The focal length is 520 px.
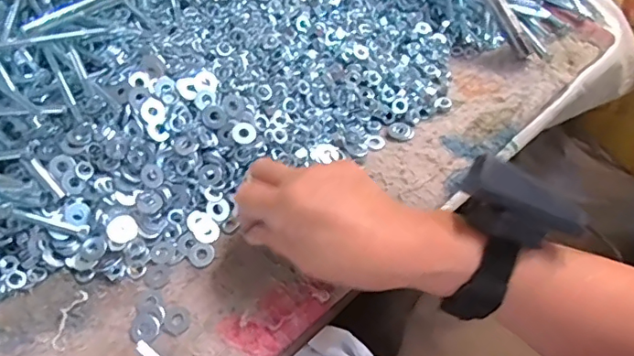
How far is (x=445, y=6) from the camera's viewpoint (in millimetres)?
542

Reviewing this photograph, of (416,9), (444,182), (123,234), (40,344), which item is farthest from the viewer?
(416,9)

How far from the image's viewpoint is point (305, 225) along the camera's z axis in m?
0.321

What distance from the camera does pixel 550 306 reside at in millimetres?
319

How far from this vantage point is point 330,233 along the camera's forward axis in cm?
31.8

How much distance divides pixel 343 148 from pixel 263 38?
0.118m

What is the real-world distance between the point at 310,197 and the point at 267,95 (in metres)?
0.136

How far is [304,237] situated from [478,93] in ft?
0.841

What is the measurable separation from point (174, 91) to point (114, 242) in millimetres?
125

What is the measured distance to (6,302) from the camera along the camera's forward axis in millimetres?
357

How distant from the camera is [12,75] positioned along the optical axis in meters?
0.409

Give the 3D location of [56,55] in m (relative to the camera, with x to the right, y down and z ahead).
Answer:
(-0.220, -0.103, 0.432)

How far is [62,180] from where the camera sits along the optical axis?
0.388 m

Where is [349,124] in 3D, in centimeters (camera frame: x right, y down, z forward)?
(2.9, -4.7, 45.2)

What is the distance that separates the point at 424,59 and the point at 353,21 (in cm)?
7.9

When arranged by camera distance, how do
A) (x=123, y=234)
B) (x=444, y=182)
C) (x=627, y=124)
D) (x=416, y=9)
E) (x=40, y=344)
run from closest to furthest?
(x=40, y=344)
(x=123, y=234)
(x=444, y=182)
(x=416, y=9)
(x=627, y=124)

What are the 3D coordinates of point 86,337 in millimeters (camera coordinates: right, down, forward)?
(-153, 106, 343)

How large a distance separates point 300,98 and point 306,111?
0.49 inches

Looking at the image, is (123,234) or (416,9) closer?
(123,234)

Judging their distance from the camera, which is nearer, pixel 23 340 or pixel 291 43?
pixel 23 340

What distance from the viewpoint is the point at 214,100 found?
0.411 m

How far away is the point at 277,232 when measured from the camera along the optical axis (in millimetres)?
338

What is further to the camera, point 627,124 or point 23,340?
point 627,124
